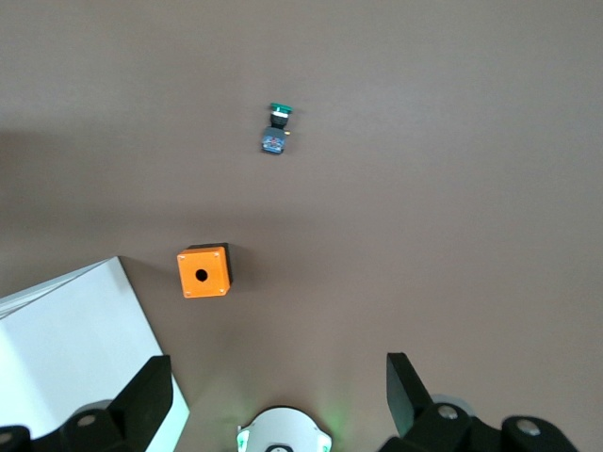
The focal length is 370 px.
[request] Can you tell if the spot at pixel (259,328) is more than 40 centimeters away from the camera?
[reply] yes
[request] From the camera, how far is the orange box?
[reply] 62 centimeters
